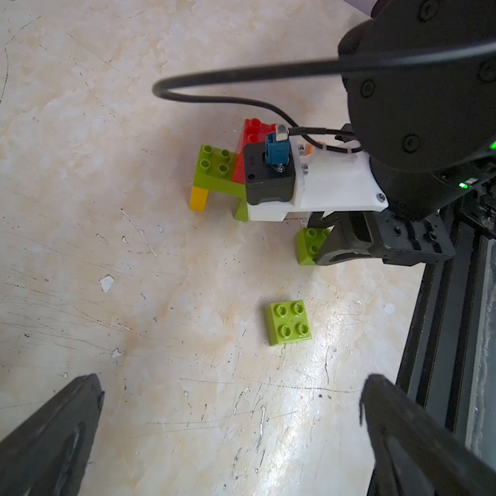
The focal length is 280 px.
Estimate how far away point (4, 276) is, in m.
0.230
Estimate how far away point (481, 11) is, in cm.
8.7
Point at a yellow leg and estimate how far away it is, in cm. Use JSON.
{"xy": [198, 197], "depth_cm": 27.5}
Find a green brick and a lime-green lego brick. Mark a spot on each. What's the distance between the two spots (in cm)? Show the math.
Green brick: pixel (215, 160), depth ~ 25.1 cm
Lime-green lego brick: pixel (286, 315), depth ~ 24.1 cm
Offset in the image plane ~ 14.0 cm
Depth offset = 25.1 - 24.1 = 1.0 cm
Total distance = sqrt(offset in the image plane**2 + depth offset**2) = sqrt(14.0**2 + 1.0**2) = 14.0 cm
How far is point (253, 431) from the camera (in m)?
0.219
